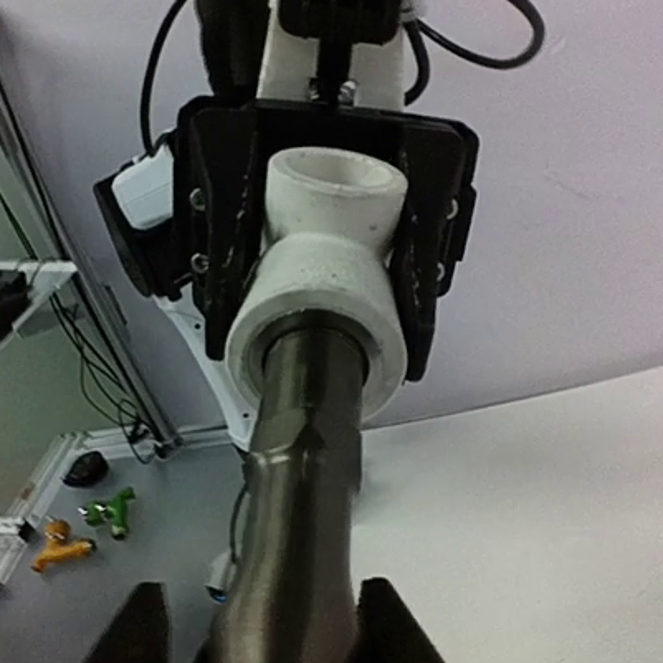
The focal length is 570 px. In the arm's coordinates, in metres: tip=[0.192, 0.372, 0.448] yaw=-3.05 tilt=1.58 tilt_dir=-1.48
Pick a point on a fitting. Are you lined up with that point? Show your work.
Fitting: pixel (326, 271)
Spot straight below the gripper: below the image
Gap right in the image ~ 0.023 m
Gap up in the image ~ 0.045 m
Image right, in the arm's axes = (cos(yaw), sin(yaw)) = (cos(-3.05), sin(-3.05)) = (-0.996, -0.091)
Image up, in the arm's axes = (-sin(yaw), cos(yaw)) = (0.091, -0.996)
Move = gap right * image right + gap up * image up = 0.023 * (-0.996, -0.091) + 0.045 * (0.091, -0.996) = (-0.019, -0.047) m
Goal = tip + move = (0.192, 0.372) + (-0.019, -0.047) = (0.173, 0.325) m
Distance to move = sqrt((-0.019)**2 + (-0.047)**2) = 0.051 m
Lined up (within 0.02 m)? 0.051 >= 0.02, so no
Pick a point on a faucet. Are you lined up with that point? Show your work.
Faucet: pixel (301, 515)
Spot straight below the gripper: below the image
Gap right in the image ~ 0.011 m
Gap up in the image ~ -0.004 m
Image right, in the arm's axes = (cos(yaw), sin(yaw)) = (cos(-3.05), sin(-3.05)) = (-0.996, -0.091)
Image up, in the arm's axes = (-sin(yaw), cos(yaw)) = (0.091, -0.996)
Move = gap right * image right + gap up * image up = 0.011 * (-0.996, -0.091) + (-0.004) * (0.091, -0.996) = (-0.011, 0.003) m
Goal = tip + move = (0.192, 0.372) + (-0.011, 0.003) = (0.181, 0.375) m
Distance to move = sqrt((-0.011)**2 + 0.003**2) = 0.011 m
Lined up (within 0.02 m)? 0.011 < 0.02, so yes
